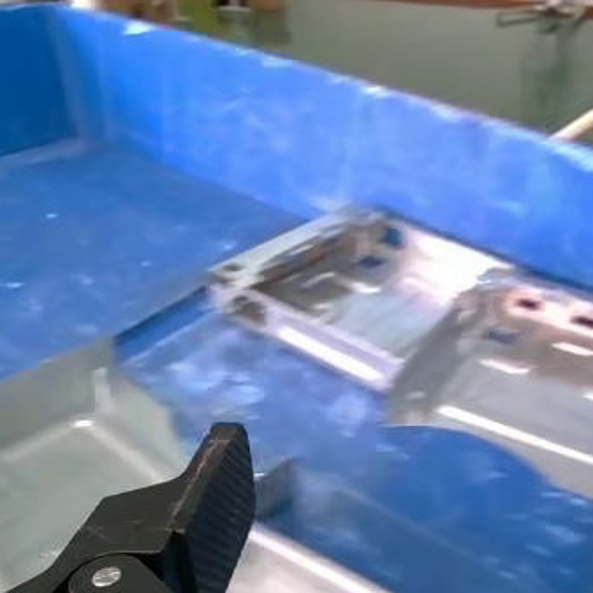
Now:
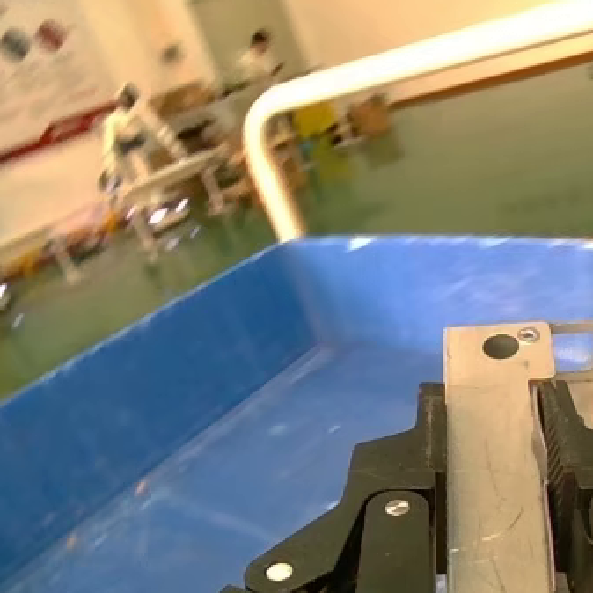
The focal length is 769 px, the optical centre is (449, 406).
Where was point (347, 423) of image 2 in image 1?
[64, 213]
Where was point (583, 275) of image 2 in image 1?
[357, 122]
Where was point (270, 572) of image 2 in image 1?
on the gripper
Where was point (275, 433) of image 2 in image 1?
out of view
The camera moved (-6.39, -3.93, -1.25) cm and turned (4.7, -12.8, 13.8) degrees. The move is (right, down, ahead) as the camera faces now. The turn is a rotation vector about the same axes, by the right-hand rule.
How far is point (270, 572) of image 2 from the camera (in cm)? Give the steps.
Same point in image 1: it moves with the camera, so can't triangulate
Depth: about 10.8 cm
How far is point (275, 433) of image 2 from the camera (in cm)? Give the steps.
Same point in image 1: out of view, so can't triangulate
Depth: about 51.7 cm
